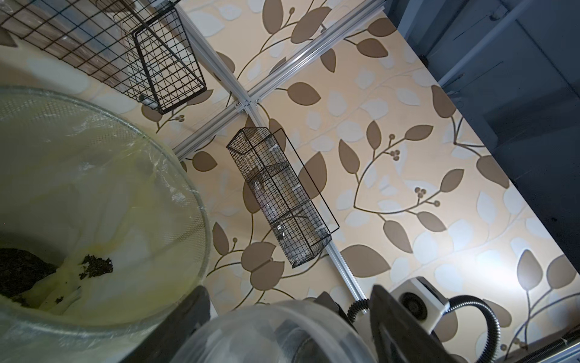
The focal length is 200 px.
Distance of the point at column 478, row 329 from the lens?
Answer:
22.3 inches.
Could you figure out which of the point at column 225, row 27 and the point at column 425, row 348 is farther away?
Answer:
The point at column 225, row 27.
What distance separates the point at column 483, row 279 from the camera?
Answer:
22.5 inches.
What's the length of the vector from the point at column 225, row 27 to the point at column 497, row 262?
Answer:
35.8 inches.
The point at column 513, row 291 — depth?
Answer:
22.0 inches.
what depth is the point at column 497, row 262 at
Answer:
22.3 inches.
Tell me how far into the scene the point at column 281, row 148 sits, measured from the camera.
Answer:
27.0 inches.
